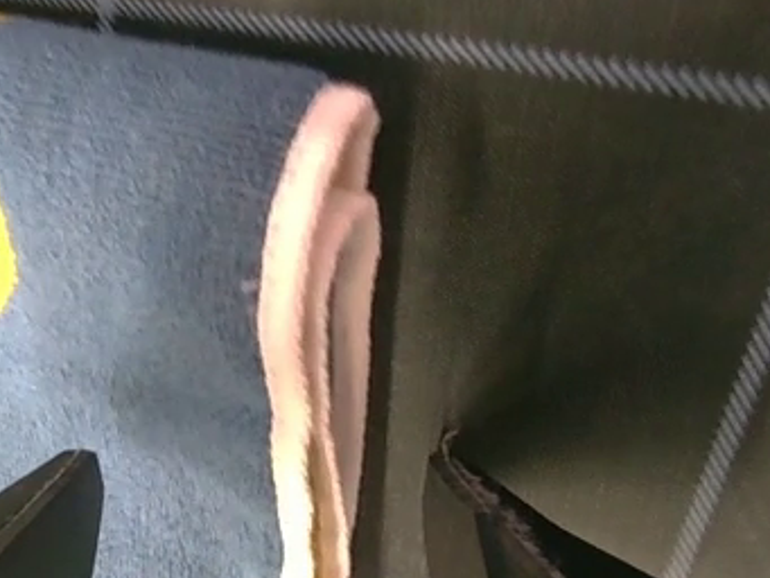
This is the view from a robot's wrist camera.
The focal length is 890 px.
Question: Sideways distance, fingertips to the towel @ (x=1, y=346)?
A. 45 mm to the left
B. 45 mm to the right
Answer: A

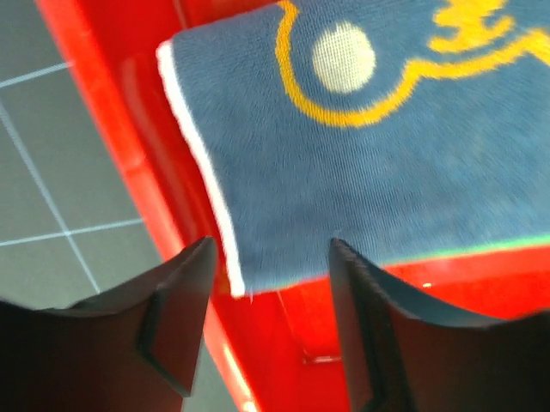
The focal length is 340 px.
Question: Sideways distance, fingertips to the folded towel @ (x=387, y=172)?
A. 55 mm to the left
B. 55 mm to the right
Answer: B

